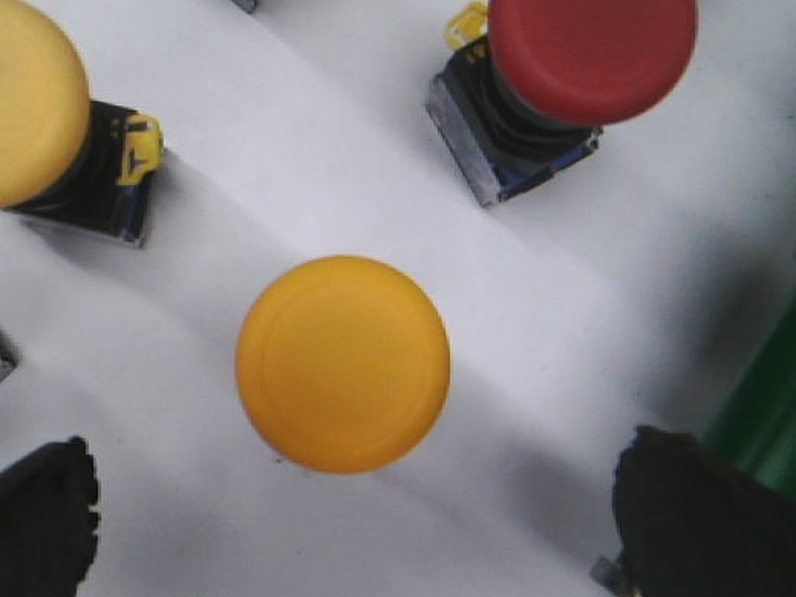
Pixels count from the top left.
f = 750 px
Which side of the red button at (588, 51) is the midpoint between the red button at (588, 51) and the yellow button at (343, 352), left or right?
left

If the red button at (588, 51) were knocked straight sideways toward the closer of the photo's left and right edges, which edge would it head for, right or left?
right

